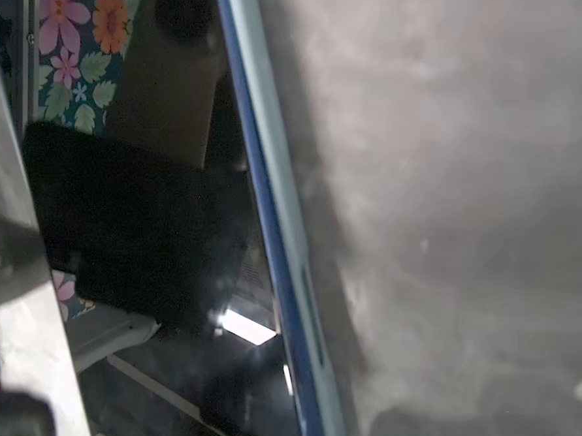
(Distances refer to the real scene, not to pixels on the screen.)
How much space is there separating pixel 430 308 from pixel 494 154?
2.9cm

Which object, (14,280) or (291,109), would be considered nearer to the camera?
(291,109)

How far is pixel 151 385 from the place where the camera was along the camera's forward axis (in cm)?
10.5

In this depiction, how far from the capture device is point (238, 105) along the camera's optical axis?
8.6 cm

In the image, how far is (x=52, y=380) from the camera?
0.478 feet

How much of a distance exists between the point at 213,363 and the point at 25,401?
4.0cm

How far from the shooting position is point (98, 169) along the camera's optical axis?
0.10 m

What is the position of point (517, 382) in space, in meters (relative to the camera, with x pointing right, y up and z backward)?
(0.041, -0.029, -0.089)

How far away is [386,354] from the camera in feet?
0.32

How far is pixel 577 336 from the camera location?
84mm

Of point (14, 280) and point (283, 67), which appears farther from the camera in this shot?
point (14, 280)

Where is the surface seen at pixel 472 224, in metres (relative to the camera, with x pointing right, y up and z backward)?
(0.032, -0.002, -0.086)

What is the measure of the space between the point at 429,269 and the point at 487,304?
11mm

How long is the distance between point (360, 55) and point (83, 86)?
0.06 metres

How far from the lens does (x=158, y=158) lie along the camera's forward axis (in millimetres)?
94

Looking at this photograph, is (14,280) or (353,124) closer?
(353,124)

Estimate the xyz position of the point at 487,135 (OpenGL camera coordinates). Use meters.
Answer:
(0.032, 0.013, -0.083)

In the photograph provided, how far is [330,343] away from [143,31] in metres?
0.08

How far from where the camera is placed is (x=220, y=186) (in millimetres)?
90

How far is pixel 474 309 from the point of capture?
8.9cm

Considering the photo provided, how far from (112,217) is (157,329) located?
0.091ft
